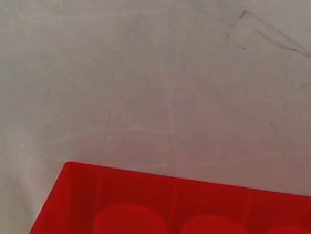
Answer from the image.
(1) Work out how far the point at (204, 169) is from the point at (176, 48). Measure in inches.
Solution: 1.1 in
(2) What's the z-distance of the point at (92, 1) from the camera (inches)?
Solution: 3.2 in
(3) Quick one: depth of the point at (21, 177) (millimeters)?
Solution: 97 mm
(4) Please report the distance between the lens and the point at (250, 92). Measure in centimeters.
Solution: 8.6 cm
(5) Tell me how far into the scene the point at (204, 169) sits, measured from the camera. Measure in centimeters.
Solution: 9.3 cm
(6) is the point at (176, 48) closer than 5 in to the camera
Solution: yes
